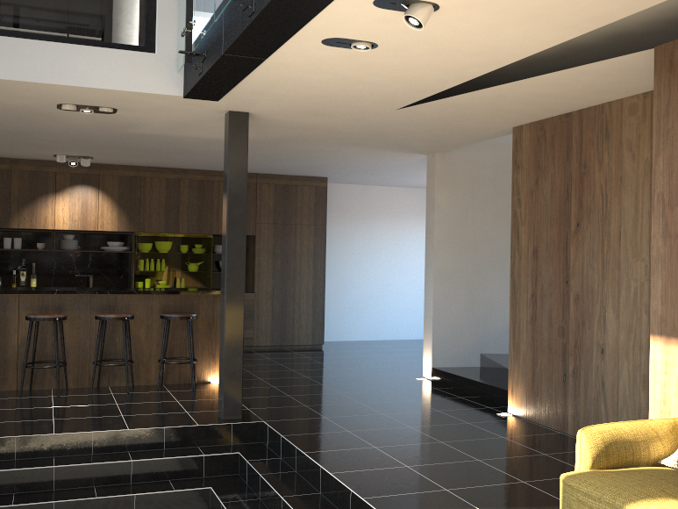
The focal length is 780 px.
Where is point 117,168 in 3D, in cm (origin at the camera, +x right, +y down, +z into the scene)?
(-317, -122, 1118)

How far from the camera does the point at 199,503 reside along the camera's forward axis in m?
6.01

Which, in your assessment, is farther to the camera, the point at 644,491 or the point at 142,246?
the point at 142,246

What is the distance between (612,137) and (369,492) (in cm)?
329

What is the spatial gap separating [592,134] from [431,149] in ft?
9.46

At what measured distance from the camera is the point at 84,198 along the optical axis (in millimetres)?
11031

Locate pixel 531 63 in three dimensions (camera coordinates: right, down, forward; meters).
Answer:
(1.54, -1.52, 6.17)

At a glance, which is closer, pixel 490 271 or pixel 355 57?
pixel 355 57

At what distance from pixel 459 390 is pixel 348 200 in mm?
5516

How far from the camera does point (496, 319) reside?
932 centimetres

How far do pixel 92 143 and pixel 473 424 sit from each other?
5396 mm

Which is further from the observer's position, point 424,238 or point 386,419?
point 424,238

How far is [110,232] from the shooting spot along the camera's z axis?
38.6 feet

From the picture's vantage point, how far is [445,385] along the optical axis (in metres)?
8.83

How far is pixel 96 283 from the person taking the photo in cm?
1185

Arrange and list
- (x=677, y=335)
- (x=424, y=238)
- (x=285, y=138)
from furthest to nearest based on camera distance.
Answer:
(x=424, y=238) > (x=285, y=138) > (x=677, y=335)

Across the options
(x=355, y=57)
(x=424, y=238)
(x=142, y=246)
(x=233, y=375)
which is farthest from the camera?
(x=424, y=238)

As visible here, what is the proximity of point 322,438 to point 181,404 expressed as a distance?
6.23 feet

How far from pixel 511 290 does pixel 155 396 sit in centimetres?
368

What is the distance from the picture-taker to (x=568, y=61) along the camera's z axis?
6.08m

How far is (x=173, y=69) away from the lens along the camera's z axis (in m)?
6.20

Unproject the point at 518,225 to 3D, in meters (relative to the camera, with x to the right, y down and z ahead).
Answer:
(1.67, -0.27, 7.17)

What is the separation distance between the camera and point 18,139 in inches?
351
